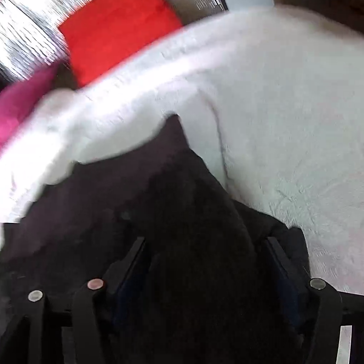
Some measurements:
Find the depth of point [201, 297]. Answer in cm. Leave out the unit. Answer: 11.1
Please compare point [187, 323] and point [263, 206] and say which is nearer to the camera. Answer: point [187, 323]
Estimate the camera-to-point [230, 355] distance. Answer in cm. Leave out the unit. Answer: 8.5
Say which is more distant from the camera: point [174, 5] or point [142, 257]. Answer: point [174, 5]
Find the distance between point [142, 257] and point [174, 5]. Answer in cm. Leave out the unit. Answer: 91.4
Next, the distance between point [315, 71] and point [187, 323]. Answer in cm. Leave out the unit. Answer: 29.6
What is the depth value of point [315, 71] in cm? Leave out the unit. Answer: 21.7
